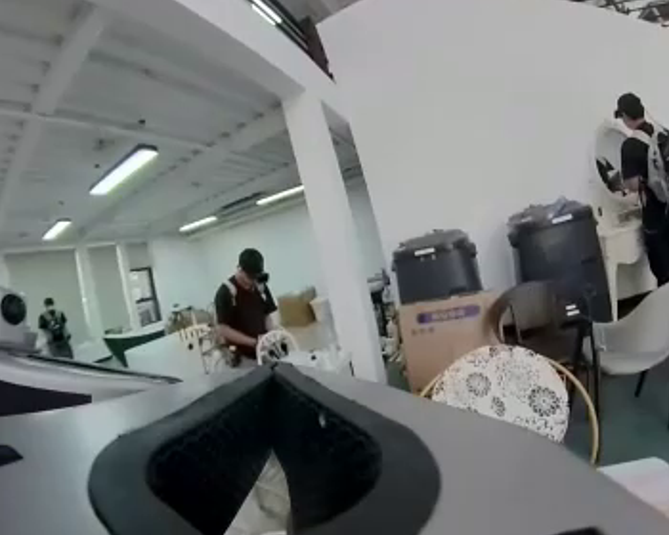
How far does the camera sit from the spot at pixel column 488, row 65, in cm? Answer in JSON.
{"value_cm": 210.9}
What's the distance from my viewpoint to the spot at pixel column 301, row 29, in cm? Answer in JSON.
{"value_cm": 252.9}
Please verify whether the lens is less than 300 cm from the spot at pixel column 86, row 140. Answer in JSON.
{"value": true}
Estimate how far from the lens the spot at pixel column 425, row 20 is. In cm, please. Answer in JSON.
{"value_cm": 219.2}
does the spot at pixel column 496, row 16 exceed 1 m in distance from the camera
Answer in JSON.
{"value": true}
